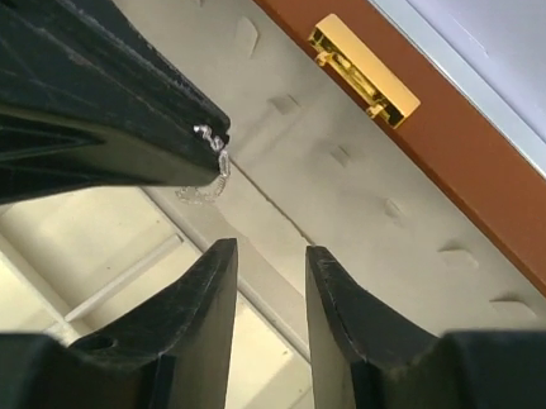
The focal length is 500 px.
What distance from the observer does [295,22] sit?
0.127 meters

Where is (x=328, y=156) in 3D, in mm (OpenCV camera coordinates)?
(20, -18, 182)

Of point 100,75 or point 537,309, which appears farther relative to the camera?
point 537,309

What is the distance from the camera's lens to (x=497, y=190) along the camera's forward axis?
13.0cm

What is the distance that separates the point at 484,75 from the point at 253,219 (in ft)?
0.832

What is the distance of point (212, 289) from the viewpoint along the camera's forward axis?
0.105 m

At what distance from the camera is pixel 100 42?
86mm

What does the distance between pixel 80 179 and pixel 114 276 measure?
217 mm

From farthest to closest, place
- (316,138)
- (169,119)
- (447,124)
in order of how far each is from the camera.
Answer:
(316,138) → (447,124) → (169,119)

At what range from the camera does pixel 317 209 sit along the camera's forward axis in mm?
213

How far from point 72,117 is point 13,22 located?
0.053 feet

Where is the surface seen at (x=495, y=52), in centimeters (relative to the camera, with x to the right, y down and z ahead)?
(17.1, -11.7, 37.5)

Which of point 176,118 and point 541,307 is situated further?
point 541,307

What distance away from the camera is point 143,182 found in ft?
0.401

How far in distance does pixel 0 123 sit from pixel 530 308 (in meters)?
0.160

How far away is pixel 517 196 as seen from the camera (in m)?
0.132

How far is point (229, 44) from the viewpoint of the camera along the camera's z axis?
0.583ft

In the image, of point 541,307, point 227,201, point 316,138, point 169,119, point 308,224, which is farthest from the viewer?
point 227,201

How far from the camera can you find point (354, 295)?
101 millimetres

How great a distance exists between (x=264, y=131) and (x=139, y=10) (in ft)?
0.240

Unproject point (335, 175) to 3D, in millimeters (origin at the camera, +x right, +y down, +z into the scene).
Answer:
(23, -11, 188)

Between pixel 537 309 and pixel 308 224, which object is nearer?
pixel 537 309

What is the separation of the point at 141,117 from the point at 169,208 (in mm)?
186
